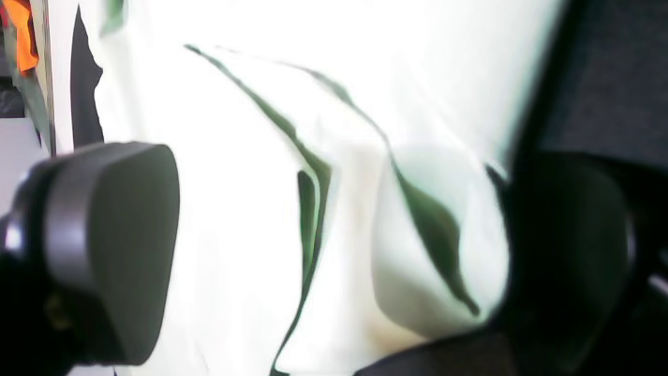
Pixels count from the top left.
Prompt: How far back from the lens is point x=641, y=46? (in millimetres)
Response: 96

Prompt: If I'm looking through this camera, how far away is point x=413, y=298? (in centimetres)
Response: 13.0

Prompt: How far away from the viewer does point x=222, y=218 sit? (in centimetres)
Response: 27.0

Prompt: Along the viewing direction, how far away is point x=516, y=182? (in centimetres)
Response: 10.1

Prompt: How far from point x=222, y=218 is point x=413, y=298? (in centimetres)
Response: 16.1

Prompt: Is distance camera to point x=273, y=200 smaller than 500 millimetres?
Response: Yes.

